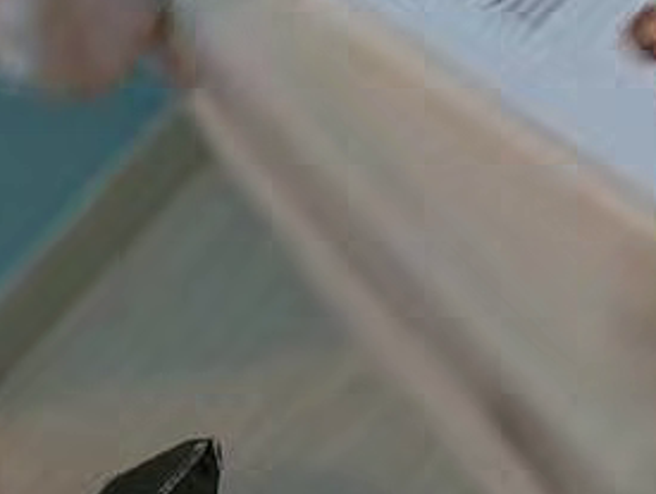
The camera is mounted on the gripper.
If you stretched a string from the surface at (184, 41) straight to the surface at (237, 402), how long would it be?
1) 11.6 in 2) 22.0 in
2

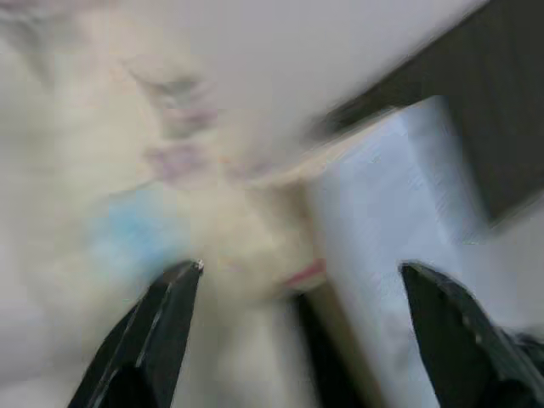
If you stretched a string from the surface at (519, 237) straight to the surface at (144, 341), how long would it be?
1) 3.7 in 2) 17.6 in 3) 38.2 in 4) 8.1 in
3

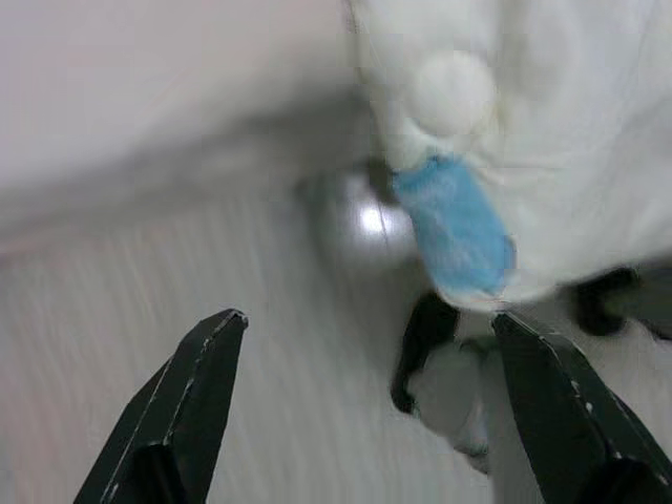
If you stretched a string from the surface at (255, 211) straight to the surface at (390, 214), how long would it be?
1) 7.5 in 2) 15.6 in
1

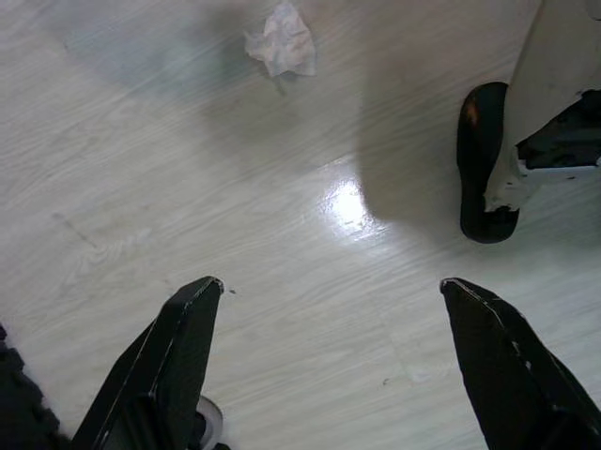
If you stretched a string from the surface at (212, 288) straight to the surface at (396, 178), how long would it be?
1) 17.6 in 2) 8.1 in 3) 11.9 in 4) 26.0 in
1

